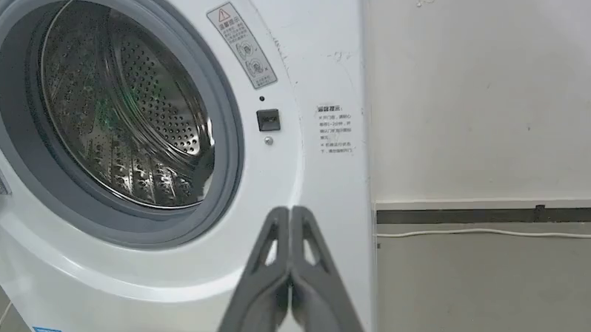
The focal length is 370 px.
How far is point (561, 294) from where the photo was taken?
2.280 feet

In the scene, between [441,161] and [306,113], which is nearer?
[306,113]

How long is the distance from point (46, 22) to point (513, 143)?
900 millimetres

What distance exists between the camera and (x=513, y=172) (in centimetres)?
86.5

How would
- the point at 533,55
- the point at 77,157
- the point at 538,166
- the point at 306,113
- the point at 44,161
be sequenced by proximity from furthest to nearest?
the point at 538,166 > the point at 533,55 > the point at 77,157 > the point at 44,161 > the point at 306,113

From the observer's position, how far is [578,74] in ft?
2.49

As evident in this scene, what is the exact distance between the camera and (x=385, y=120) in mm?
880

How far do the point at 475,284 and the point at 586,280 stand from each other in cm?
21.3

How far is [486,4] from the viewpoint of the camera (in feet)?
2.45

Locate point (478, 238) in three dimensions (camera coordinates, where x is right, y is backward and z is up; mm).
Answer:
(446, -883, -177)

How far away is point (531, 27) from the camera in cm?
74.5

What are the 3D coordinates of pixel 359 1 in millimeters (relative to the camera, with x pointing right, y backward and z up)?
(50, -295, 129)

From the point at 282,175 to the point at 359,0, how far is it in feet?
0.60

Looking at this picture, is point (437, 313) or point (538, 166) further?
point (538, 166)

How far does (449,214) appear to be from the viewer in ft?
3.06

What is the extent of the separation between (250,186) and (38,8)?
0.29 meters

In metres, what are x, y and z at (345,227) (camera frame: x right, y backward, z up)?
(0.052, -0.382, -0.065)

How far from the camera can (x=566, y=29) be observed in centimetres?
73.2

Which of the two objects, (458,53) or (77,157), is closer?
(77,157)

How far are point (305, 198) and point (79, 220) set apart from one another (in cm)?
33.7

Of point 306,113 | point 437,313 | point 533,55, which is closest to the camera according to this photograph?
point 306,113

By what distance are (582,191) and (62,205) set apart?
3.470 ft

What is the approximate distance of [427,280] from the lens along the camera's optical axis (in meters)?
0.78
